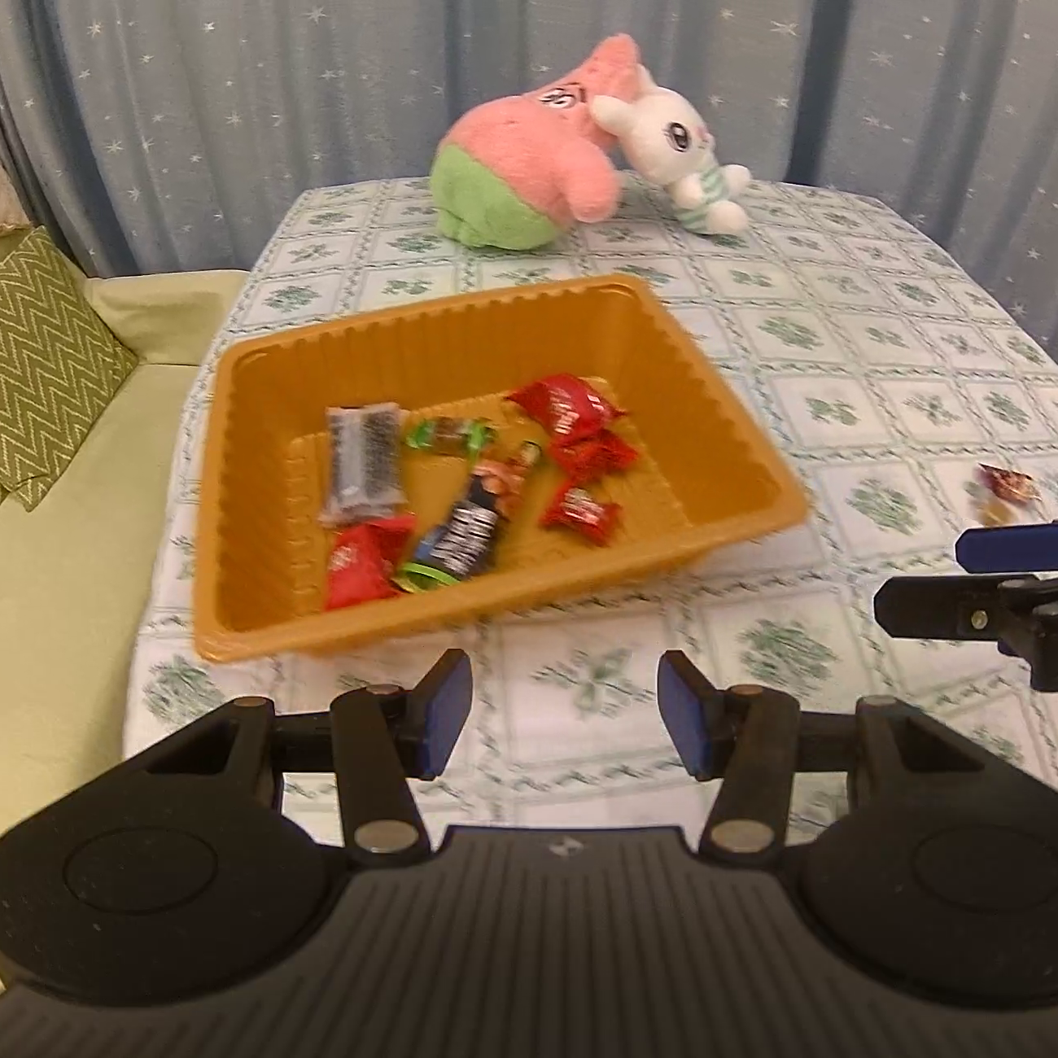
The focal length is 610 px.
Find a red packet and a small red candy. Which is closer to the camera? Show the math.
Red packet: pixel (366, 553), depth ≈ 27.8 cm
Small red candy: pixel (565, 405), depth ≈ 34.5 cm
Compare the depths: 27.8 < 34.5
Answer: red packet
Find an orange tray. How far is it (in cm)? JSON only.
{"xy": [710, 483], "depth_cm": 31.8}
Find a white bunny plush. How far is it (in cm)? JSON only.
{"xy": [664, 137], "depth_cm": 46.1}
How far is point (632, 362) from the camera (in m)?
0.376
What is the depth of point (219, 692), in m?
0.253
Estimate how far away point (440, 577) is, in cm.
27.6
